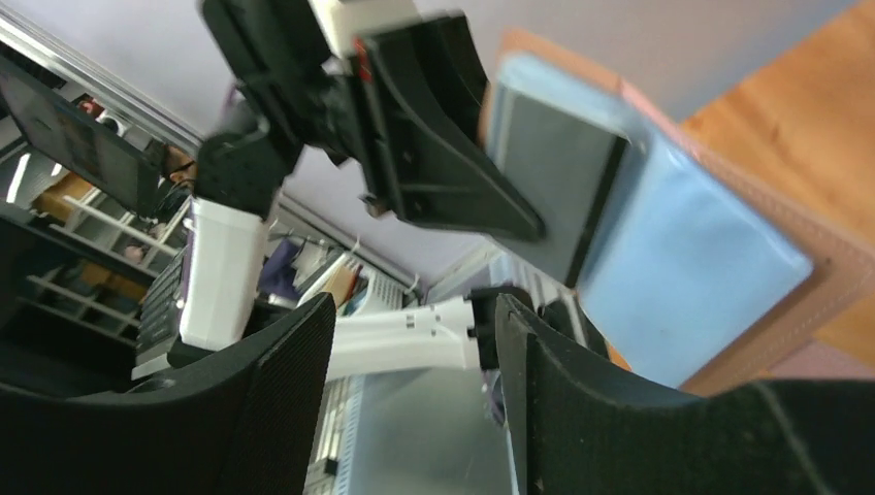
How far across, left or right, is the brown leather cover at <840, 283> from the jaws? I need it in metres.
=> Right 0.120 metres
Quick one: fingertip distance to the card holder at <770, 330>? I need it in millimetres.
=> 116 millimetres
